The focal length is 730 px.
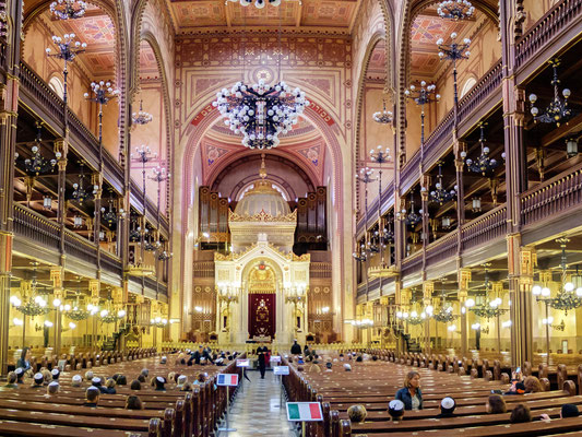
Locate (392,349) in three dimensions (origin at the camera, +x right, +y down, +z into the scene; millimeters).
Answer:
(5116, 6650, 37817)

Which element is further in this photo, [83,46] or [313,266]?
[313,266]

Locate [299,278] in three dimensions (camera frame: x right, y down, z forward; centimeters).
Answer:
(52, 390, 4806)

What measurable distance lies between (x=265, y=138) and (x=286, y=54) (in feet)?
71.3

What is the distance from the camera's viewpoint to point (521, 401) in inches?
423

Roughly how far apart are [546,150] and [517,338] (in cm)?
748

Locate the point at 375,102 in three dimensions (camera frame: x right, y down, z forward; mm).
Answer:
(4980, -6974, 44427)

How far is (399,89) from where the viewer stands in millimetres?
31360

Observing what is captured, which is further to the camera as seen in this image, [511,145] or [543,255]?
[543,255]

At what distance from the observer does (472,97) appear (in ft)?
78.2

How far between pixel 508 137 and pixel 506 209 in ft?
7.49

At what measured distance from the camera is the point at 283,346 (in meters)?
46.3

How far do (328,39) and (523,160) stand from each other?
89.4 feet

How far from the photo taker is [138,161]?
4140 cm

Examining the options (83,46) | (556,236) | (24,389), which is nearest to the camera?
(24,389)

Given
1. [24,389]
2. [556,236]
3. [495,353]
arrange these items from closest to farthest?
[24,389]
[556,236]
[495,353]

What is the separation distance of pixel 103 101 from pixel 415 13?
1334 cm

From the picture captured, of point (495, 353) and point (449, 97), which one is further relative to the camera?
point (449, 97)

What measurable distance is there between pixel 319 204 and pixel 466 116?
31.1 meters

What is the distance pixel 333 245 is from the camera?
163 feet

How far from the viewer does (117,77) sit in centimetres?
3090

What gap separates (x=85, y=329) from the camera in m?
41.3

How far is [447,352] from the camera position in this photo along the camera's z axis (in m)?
30.2
